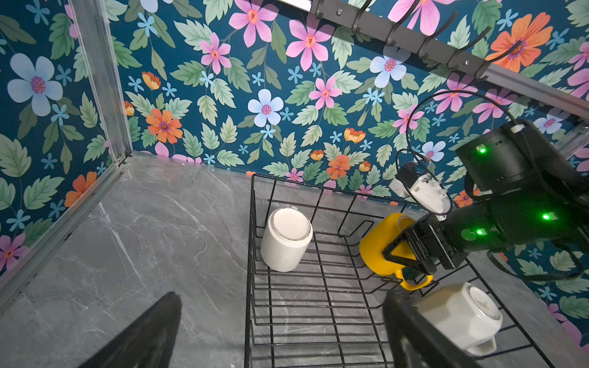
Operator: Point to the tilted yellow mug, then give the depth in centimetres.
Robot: x=379, y=245, 35.7 cm
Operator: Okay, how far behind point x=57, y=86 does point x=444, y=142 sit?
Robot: Depth difference is 23.1 cm.
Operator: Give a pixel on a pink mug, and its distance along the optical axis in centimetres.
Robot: I can't spot any pink mug.
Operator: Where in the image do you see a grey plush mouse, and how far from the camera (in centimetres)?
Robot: No grey plush mouse in view, so I can't say.
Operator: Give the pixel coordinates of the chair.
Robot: I can't see the chair here.
